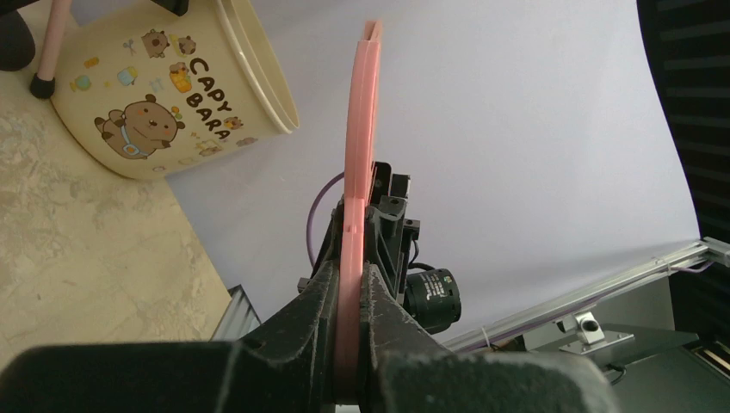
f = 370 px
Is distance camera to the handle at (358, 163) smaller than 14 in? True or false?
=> true
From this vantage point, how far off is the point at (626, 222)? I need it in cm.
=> 76.8 cm, roughly.
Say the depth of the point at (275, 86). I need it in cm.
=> 62.0 cm.
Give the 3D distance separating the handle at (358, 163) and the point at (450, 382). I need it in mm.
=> Around 114 mm.
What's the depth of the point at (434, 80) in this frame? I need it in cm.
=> It's about 65.2 cm away.
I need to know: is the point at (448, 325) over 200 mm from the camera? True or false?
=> true
